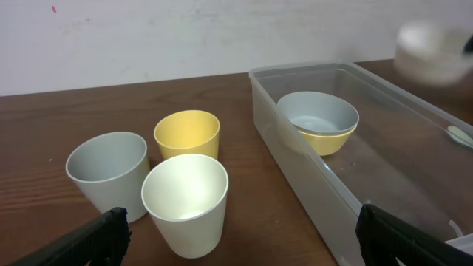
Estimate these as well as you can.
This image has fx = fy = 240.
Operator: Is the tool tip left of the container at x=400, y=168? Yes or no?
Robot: yes
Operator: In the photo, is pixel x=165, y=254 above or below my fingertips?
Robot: below
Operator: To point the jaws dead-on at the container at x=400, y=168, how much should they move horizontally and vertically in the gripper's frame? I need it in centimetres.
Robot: right: 23.1 centimetres / down: 12.2 centimetres
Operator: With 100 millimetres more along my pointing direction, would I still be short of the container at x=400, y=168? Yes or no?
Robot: yes
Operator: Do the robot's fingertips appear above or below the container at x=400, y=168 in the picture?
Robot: below
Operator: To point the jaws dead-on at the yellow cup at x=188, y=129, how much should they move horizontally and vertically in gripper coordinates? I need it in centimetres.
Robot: left: 6.5 centimetres / down: 6.2 centimetres
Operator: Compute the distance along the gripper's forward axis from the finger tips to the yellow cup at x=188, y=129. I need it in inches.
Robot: about 8.5 inches
